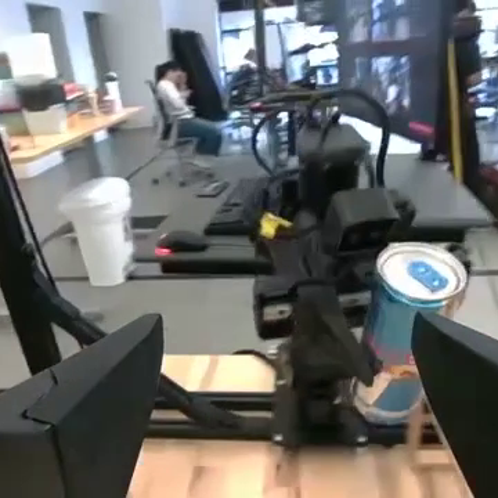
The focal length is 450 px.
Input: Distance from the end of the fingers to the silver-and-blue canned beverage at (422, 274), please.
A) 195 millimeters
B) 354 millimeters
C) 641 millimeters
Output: A)
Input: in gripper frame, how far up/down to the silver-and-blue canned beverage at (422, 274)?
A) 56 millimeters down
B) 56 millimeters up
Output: A)
